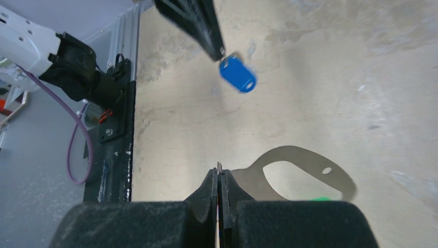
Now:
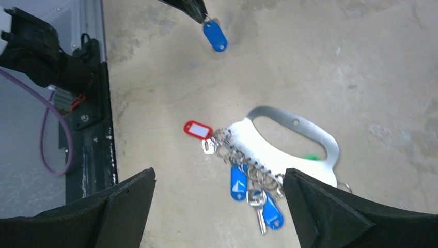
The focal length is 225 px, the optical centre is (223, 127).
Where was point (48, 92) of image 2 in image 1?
[81, 104]
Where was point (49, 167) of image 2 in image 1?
[72, 175]
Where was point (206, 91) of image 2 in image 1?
[223, 117]
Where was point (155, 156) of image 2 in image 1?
[168, 177]
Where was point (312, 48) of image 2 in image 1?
[334, 84]
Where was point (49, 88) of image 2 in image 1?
[83, 100]
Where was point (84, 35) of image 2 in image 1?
[119, 55]
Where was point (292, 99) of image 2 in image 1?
[308, 134]
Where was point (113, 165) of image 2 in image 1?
[129, 180]
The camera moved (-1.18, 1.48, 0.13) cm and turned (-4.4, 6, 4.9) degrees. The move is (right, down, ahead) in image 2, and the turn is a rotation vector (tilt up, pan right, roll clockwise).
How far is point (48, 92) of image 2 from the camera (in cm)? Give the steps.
In image 1: (81, 104)
Lens distortion: small
With the camera's turn undone = (81, 104) rotated by (4.4, -6, -4.9) degrees = (42, 98)
Parallax in x = 42 - 48 = -6 px, too small to triangulate
Depth by eye ≈ 49.7 cm
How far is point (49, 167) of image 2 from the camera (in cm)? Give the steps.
In image 1: (72, 175)
Lens distortion: small
With the camera's turn undone = (72, 175) rotated by (4.4, -6, -4.9) degrees = (42, 175)
Parallax in y = 175 - 167 = 8 px, too small to triangulate
Depth by eye ≈ 43.0 cm
